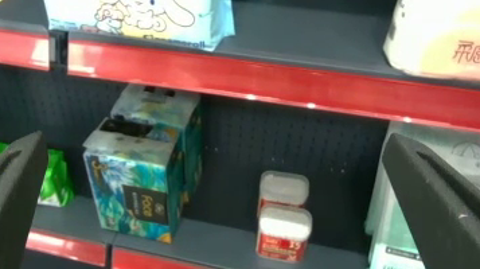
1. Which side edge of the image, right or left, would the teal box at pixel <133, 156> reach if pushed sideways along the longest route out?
right
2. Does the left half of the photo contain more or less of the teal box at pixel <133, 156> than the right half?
more
